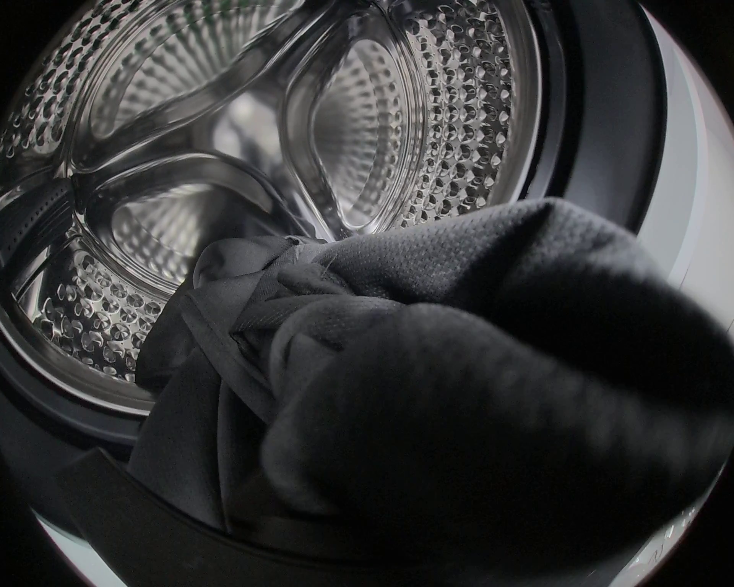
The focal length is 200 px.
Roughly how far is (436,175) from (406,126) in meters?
0.11

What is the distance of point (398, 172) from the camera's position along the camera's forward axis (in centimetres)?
31.6

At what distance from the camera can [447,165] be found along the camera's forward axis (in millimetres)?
240

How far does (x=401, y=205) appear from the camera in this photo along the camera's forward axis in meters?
0.32

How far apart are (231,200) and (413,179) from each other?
27.2 centimetres

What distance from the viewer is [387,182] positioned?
0.33 m

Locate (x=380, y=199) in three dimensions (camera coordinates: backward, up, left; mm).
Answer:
(-337, 169, -26)

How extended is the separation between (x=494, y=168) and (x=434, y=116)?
13.0 centimetres

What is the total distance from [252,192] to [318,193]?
0.290ft

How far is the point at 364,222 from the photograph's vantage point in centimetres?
33.5

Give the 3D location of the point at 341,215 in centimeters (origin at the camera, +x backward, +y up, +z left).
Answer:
(-30.4, 12.5, 3.9)

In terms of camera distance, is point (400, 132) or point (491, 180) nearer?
point (491, 180)

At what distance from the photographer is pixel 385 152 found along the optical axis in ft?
1.01

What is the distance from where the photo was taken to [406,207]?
1.028 feet

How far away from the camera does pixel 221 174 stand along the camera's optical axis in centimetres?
17.0

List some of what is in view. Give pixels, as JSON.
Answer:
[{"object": "cloth", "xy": [459, 381]}, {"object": "drum", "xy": [358, 138]}]

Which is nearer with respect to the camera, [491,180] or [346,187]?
[491,180]

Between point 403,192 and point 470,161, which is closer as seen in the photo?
point 470,161
